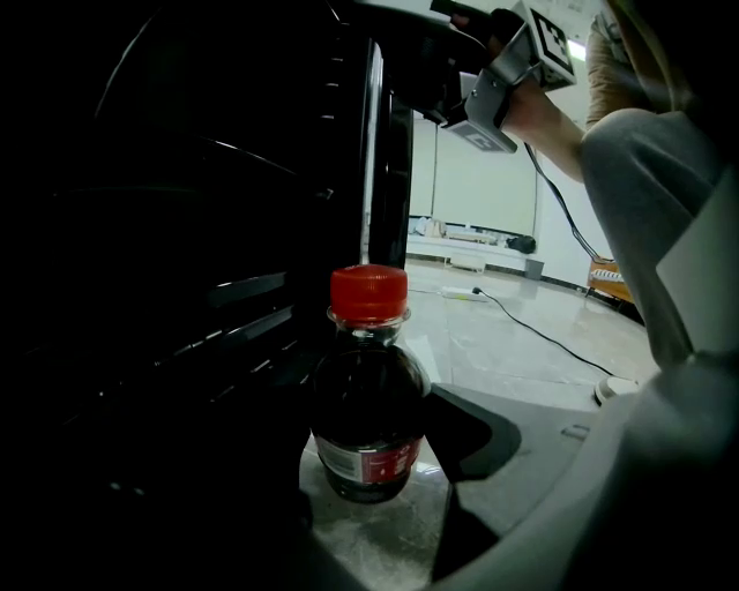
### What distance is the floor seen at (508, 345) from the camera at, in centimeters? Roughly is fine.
36

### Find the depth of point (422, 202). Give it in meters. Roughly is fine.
2.72

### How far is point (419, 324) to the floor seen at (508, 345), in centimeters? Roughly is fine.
24

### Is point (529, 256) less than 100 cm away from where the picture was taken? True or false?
False

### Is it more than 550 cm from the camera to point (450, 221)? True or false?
False

